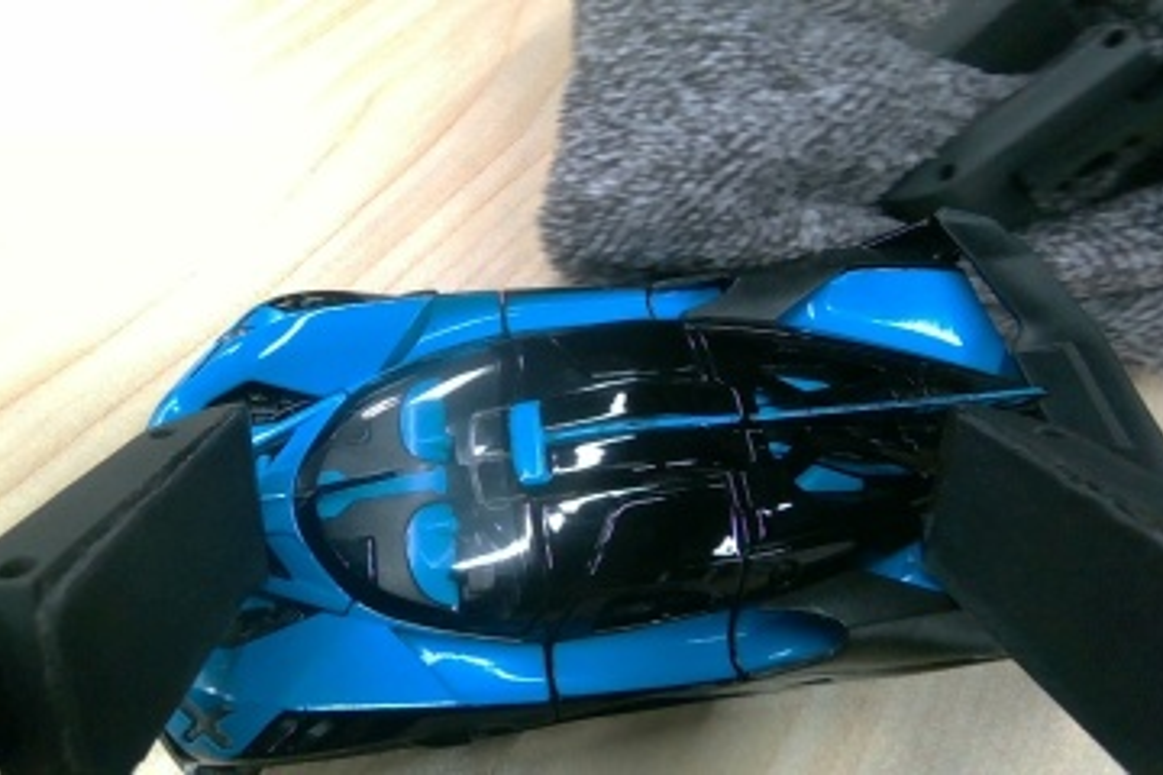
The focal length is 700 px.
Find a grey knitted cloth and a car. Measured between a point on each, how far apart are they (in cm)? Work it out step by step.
Grey knitted cloth: pixel (754, 111), depth ≈ 11.3 cm
Car: pixel (596, 479), depth ≈ 8.6 cm
Offset across the image ≈ 6.3 cm
Depth offset = 11.3 − 8.6 = 2.7 cm
Distance = √(offset across the image² + depth offset²) = √(6.3² + 2.7²) = 6.9 cm
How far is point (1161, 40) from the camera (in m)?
0.10
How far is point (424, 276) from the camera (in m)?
0.14
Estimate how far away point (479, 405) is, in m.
0.10
